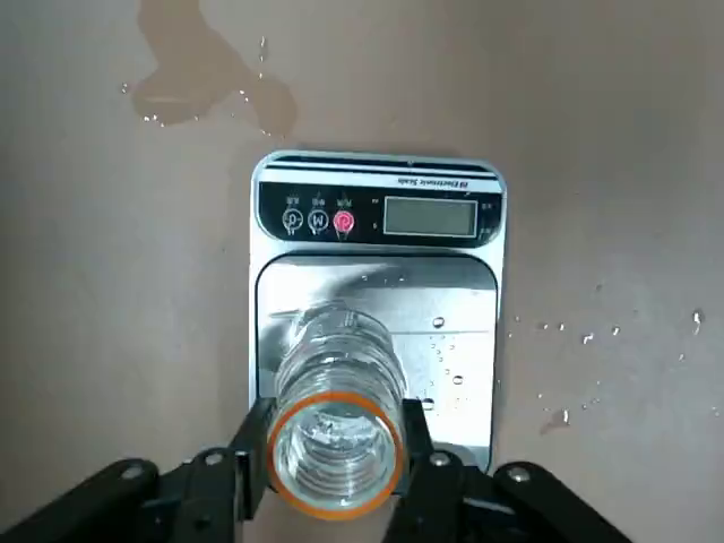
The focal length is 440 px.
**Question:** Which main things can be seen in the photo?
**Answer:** Digital scale, clear container, black gripper, liquid spills on the surface

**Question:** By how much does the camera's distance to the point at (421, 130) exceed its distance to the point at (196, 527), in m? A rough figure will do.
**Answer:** Roughly 0.19 metres

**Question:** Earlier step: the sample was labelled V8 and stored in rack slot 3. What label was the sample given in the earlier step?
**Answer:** V8

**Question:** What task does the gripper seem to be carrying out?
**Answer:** It seems to be placing a clear container on a scale or lifting it off.

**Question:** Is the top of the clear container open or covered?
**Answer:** The top of the clear container is open, with no lid on it.

